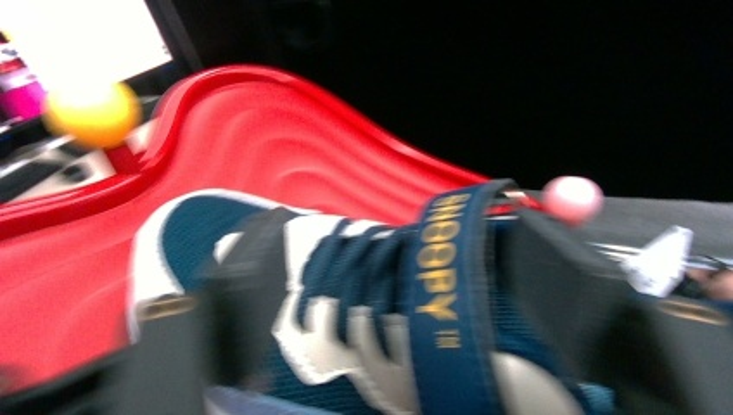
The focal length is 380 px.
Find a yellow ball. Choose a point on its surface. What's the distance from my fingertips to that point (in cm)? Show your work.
Where the fingertips would meet: at (398, 232), depth: about 11.4 cm
Yellow ball: at (92, 113), depth: about 16.2 cm
Forward = object depth - fingertip depth = 16.2 - 11.4 = 4.8 cm
Right of the fingertips: about -12.9 cm
Down from the fingertips: about -4.9 cm
Distance = sqrt(forward^2 + right^2 + down^2) = sqrt(4.8^2 + (-12.9)^2 + (-4.9)^2) = 14.6 cm
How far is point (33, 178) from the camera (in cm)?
102.5
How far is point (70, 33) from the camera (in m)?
1.348
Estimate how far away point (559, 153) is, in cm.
143.9
